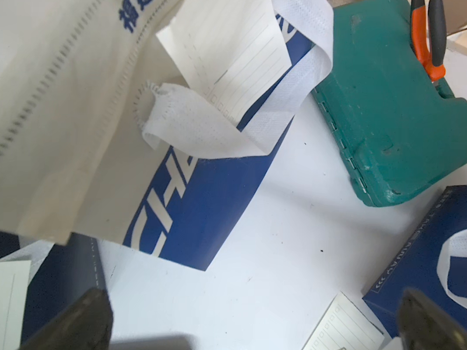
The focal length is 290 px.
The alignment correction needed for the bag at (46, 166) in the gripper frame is 6 centimeters to the left and 4 centimeters up.
